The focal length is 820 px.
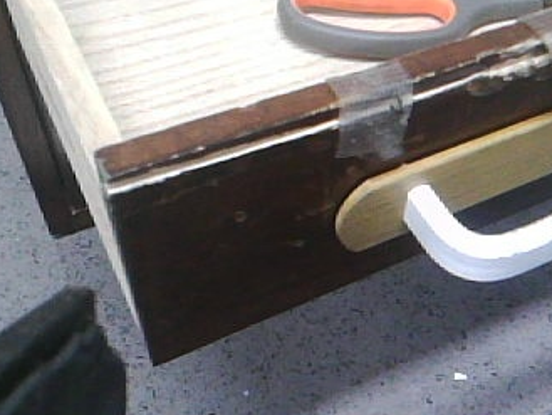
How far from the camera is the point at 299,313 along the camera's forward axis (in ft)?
1.223

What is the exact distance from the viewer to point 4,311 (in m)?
0.386

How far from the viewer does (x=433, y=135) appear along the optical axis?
20.8 centimetres

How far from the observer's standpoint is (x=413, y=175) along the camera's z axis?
0.697ft

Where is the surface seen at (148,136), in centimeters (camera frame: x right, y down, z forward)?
(-2.8, -1.6, 18.5)

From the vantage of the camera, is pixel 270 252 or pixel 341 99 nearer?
pixel 341 99

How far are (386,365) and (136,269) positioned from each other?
179mm

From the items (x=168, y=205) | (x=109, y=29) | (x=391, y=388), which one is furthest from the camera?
(x=391, y=388)

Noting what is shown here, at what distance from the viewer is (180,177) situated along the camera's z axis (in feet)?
0.605

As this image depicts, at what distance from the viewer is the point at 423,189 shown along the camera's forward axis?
0.217m

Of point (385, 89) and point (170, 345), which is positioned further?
point (170, 345)

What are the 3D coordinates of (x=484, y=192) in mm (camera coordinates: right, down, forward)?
(60, -4, 231)

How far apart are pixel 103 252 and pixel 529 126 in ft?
0.794

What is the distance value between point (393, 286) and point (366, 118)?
0.197 metres

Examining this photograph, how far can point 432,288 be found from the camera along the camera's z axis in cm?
37.7

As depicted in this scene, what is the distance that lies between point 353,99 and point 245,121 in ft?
0.085

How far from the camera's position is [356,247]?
0.228 meters

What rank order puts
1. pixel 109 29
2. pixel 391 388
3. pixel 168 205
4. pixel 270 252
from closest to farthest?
pixel 168 205 < pixel 270 252 < pixel 109 29 < pixel 391 388

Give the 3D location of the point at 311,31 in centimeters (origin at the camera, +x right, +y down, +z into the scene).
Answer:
(1.3, -6.5, 30.2)

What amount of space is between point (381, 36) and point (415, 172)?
0.337 ft

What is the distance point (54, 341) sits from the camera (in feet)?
0.308
